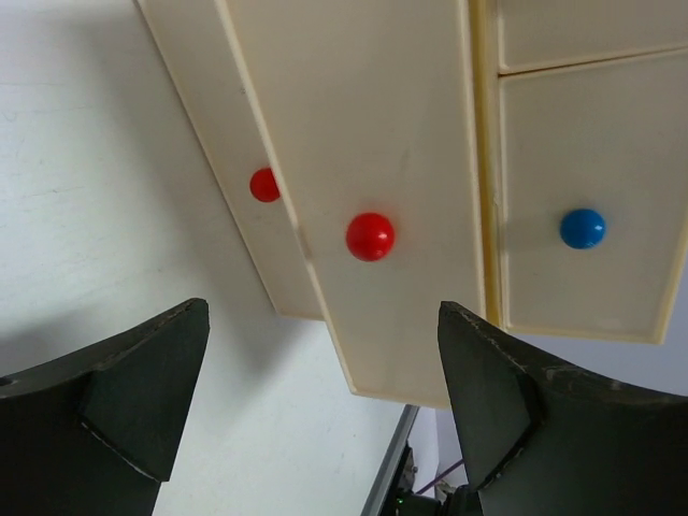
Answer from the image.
Operator: Which one, the blue knob @ <582, 228> or the red knob @ <368, 235>, is not the rightmost of the two?
A) the blue knob B) the red knob
Robot: B
Operator: A sideways reach starts at the blue knob @ <582, 228> and ends at the red knob @ <368, 235>. Which image direction is that, right or left?
A) left B) right
Robot: A
